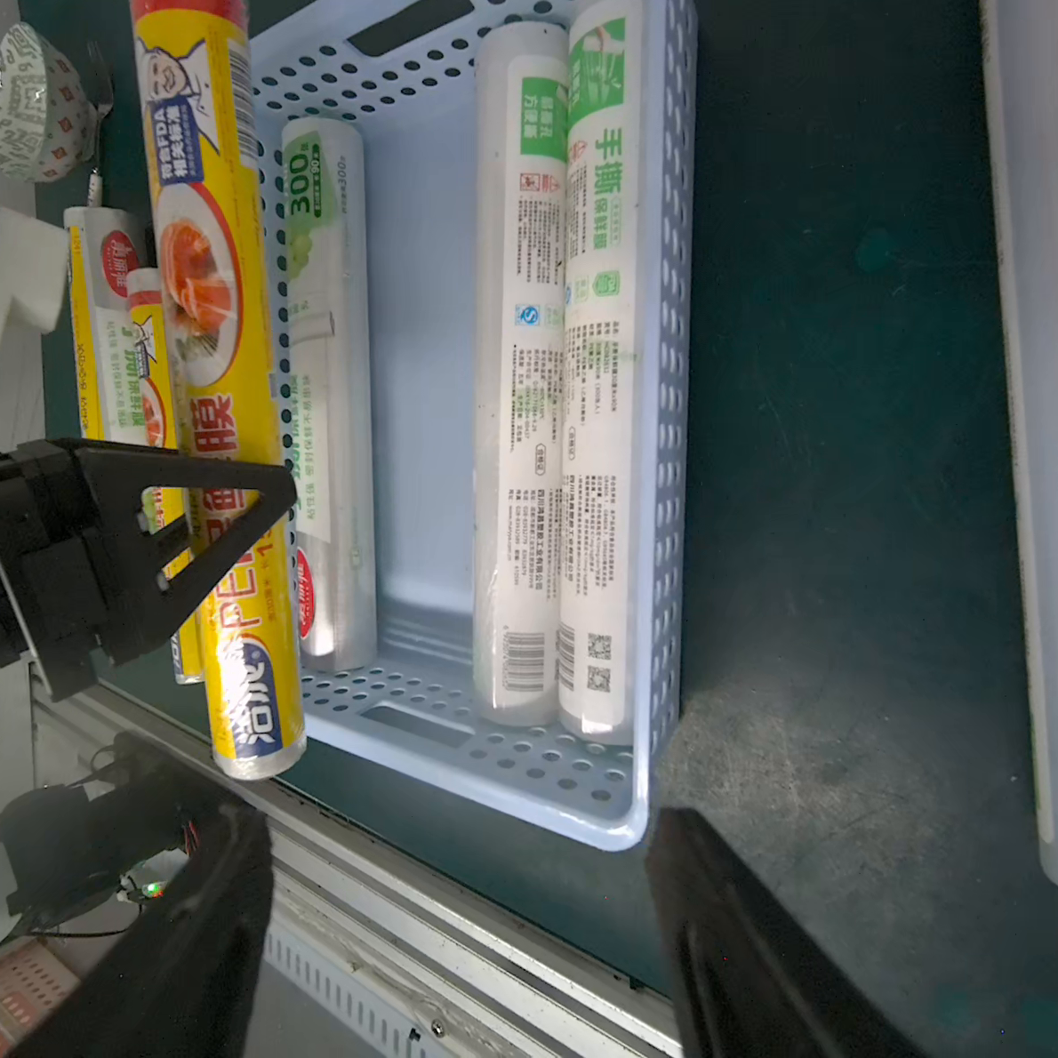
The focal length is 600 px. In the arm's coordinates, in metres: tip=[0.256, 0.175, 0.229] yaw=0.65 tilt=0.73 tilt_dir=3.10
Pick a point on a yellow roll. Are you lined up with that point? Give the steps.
Yellow roll: pixel (221, 360)
Spot straight below the gripper: (732, 620)
Error right in the picture ≈ -0.143 m
Error up in the picture ≈ 0.099 m
Picture right, in the arm's axes = (cos(yaw), sin(yaw)) = (cos(0.65), sin(0.65)) = (0.796, 0.605)
Picture up, in the arm's axes = (-sin(yaw), cos(yaw)) = (-0.605, 0.796)
Move = error right × picture right + error up × picture up = -0.143 × (0.796, 0.605) + 0.099 × (-0.605, 0.796) = (-0.174, -0.008) m
Target = tip + move = (0.256, 0.175) + (-0.174, -0.008) = (0.082, 0.167) m
Distance to move = √((-0.174)² + (-0.008)²) = 0.174 m
Lined up (within 0.02 m)? 0.174 ≥ 0.02, so no
